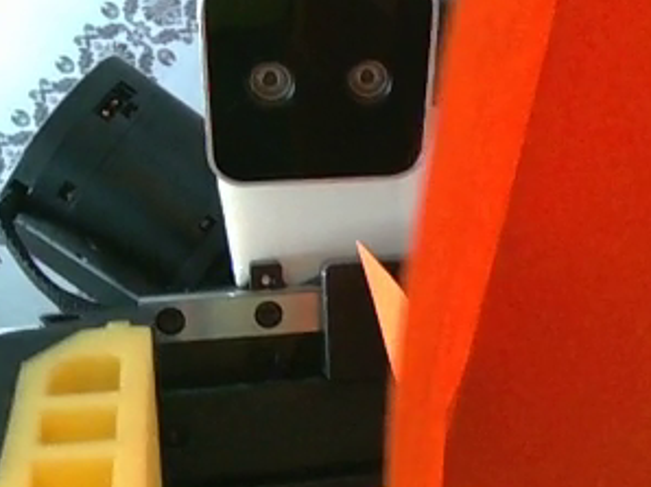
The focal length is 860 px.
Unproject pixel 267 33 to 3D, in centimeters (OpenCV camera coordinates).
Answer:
(-1.0, -3.8, 15.7)

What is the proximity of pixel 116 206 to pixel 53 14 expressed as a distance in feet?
1.031

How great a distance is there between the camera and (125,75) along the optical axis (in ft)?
0.816

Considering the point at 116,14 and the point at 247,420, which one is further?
the point at 116,14

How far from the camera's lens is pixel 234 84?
162 millimetres

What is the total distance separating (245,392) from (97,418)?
1.87 inches

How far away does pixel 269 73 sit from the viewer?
162 millimetres

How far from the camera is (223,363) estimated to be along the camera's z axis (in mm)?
188

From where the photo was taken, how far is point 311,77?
162mm

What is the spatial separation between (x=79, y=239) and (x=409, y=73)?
118 mm

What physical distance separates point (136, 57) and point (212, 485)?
38.4 cm

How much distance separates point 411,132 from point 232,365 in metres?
0.063

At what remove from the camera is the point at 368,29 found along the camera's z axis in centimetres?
15.8

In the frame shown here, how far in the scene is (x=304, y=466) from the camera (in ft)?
0.599

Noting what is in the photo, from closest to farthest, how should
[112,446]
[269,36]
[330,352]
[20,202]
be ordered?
[112,446], [269,36], [330,352], [20,202]

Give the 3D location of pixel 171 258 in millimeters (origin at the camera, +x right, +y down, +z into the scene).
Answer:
(-41, 4, 240)

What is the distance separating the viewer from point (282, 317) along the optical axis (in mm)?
187

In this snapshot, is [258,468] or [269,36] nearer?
[269,36]

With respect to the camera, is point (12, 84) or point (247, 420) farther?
point (12, 84)

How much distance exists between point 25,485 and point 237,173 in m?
0.072

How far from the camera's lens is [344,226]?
0.183m

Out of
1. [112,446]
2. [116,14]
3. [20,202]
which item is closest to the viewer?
[112,446]

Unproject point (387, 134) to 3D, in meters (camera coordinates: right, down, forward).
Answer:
(0.013, -0.022, 0.171)
